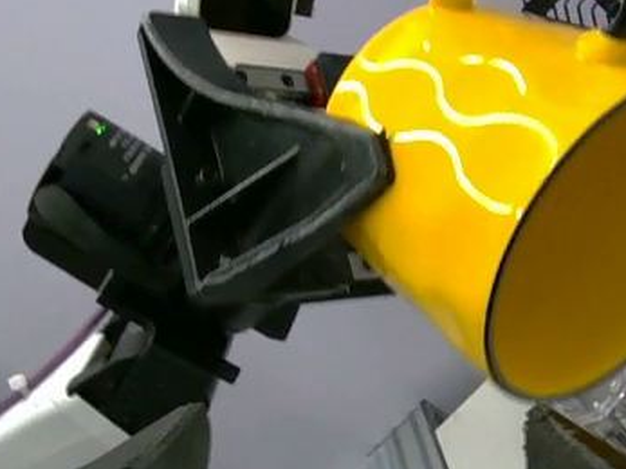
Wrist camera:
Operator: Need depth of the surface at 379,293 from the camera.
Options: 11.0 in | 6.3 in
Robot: 11.0 in
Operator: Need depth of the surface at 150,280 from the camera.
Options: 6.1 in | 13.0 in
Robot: 13.0 in
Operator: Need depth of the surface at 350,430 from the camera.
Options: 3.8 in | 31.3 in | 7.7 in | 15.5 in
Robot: 31.3 in
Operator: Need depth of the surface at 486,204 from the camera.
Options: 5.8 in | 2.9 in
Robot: 5.8 in
